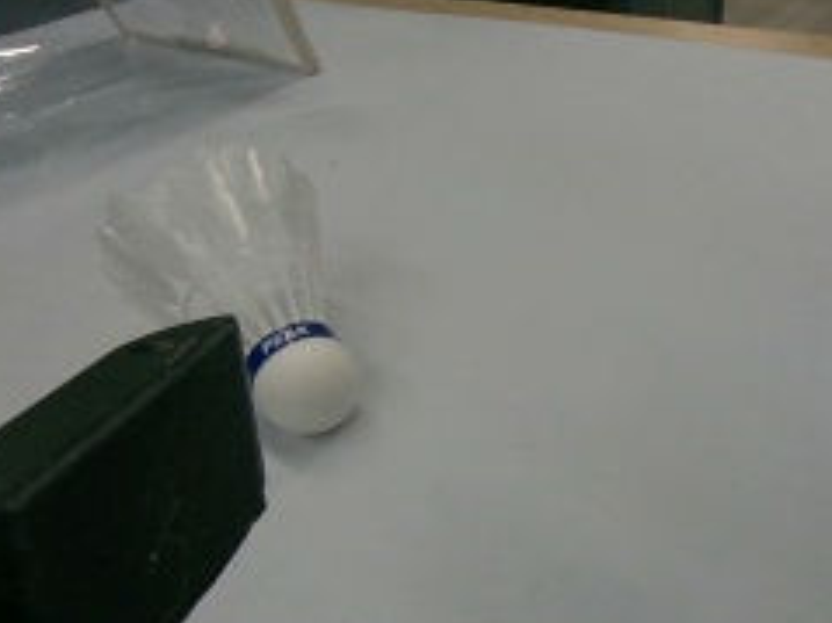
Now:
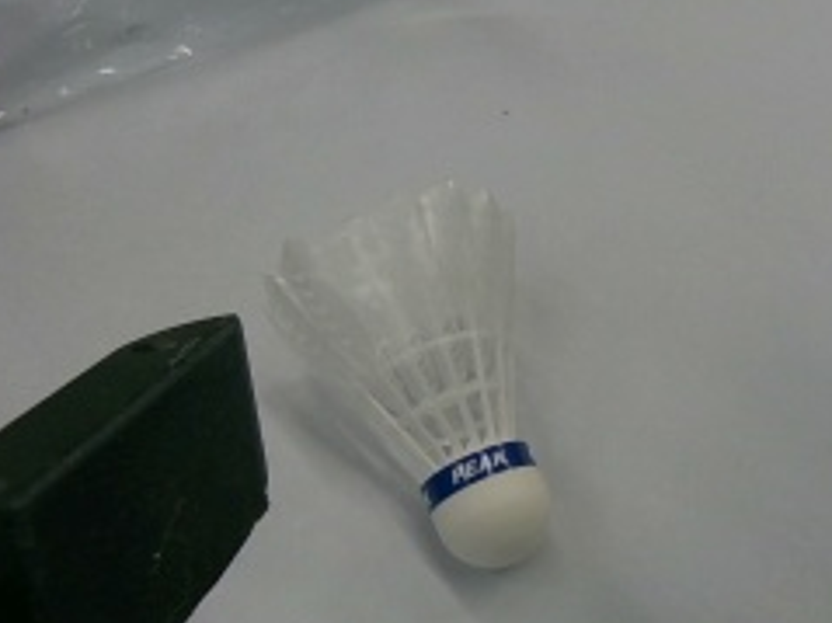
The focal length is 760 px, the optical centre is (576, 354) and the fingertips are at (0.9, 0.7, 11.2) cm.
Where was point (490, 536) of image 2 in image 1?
[296, 398]
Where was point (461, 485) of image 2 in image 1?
[268, 355]
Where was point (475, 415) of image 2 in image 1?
[280, 307]
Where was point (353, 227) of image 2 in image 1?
[163, 178]
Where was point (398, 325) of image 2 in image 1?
[209, 243]
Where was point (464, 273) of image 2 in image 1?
[260, 201]
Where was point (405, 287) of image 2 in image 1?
[210, 214]
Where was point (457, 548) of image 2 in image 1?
[272, 413]
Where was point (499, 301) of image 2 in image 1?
[297, 227]
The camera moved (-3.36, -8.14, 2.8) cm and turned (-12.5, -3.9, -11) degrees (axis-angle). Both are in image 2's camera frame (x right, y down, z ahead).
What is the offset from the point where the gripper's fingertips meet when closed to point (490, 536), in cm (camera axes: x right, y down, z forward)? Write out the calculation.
In image 1: (296, 398)
Lens distortion: small
With the camera's turn undone = (296, 398) rotated by (12.5, 3.9, 11) degrees = (361, 183)
Shift in y = 183 - 536 = -353 px
Pixels from centre = 183 - 354 = -171 px
Depth = (focal length · move down - pixels from centre · move ahead) / shift = (760 · (-8.14) - (-171) · 2.8) / (-353) = (-6186.4 - (-478.8)) / (-353) = -5707.6 / (-353) = 16.2 cm
Right of the camera = (x - centre x) · depth / focal length = (490 - 576) · 16.2 / 760 = -1.8 cm
Down from the camera = (y - centre y) · depth / focal length = (536 - 354) · 16.2 / 760 = 3.9 cm
Offset = (right, down, depth) - fingertips = (-1.8, 3.9, 16.2) - (0.9, 0.7, 11.2) = (-2.7, 3.2, 5.0) cm
Would the fingertips close on that exact spot? no
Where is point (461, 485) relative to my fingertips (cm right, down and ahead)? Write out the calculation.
In image 1: (268, 355)
Lens distortion: small
With the camera's turn undone = (268, 355) rotated by (12.5, 3.9, 11) degrees = (339, 134)
Shift in y = 134 - 485 = -351 px
Pixels from centre = 134 - 354 = -220 px
Depth = (focal length · move down - pixels from centre · move ahead) / shift = (760 · (-8.14) - (-220) · 2.8) / (-351) = (-6186.4 - (-616)) / (-351) = -5570.4 / (-351) = 15.9 cm
Right of the camera = (x - centre x) · depth / focal length = (461 - 576) · 15.9 / 760 = -2.4 cm
Down from the camera = (y - centre y) · depth / focal length = (485 - 354) · 15.9 / 760 = 2.7 cm
Offset = (right, down, depth) - fingertips = (-2.4, 2.7, 15.9) - (0.9, 0.7, 11.2) = (-3.3, 2.0, 4.7) cm
Would the fingertips close on that exact spot? no
